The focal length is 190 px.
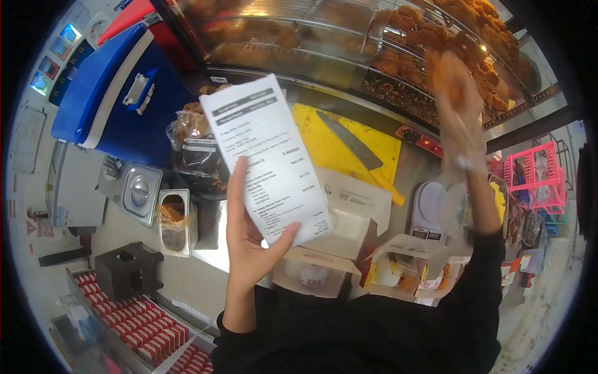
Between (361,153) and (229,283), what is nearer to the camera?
(229,283)

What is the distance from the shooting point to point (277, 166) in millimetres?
189

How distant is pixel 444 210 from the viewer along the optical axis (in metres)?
0.481

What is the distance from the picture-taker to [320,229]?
8.75 inches

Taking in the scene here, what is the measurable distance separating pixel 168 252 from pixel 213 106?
447 millimetres

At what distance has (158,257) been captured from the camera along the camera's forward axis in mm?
1189

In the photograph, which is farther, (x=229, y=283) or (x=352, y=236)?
(x=352, y=236)

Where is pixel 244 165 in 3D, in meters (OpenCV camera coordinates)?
(-0.053, -0.026, 0.180)

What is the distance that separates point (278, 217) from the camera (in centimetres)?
20.3

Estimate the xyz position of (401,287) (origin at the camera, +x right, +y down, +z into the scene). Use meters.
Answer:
(0.298, 0.280, 0.450)

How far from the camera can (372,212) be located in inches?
16.89

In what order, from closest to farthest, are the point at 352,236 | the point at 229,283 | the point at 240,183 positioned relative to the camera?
the point at 240,183, the point at 229,283, the point at 352,236

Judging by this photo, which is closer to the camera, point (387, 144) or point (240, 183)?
point (240, 183)

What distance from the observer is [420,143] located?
1.531ft

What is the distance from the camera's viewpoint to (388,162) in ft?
1.680

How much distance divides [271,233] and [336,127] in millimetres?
419

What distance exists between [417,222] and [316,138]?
0.394m

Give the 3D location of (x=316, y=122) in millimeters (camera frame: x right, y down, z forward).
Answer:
(51, -206, 537)

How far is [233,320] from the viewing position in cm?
24.0

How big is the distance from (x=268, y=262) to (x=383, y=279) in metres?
0.421

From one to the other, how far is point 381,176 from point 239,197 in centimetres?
43.8

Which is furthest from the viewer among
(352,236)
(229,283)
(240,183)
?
(352,236)

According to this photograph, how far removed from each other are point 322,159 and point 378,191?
20.3 cm
